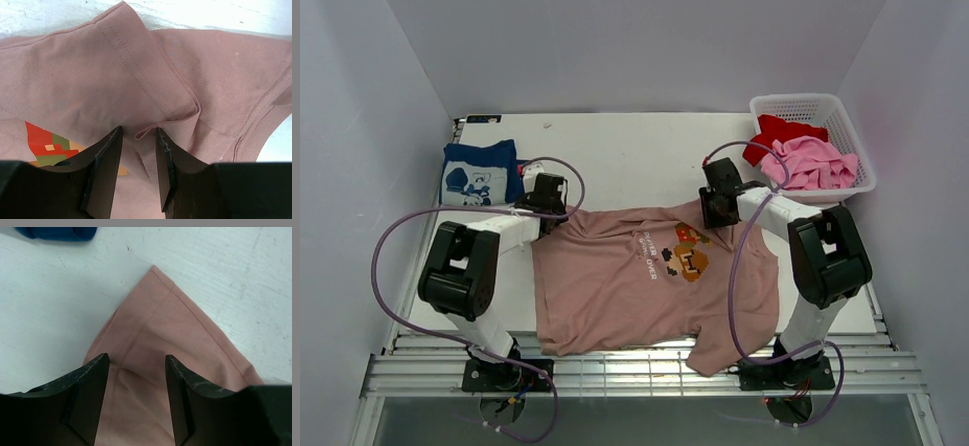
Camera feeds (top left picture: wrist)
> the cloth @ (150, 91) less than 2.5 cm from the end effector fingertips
Nope.
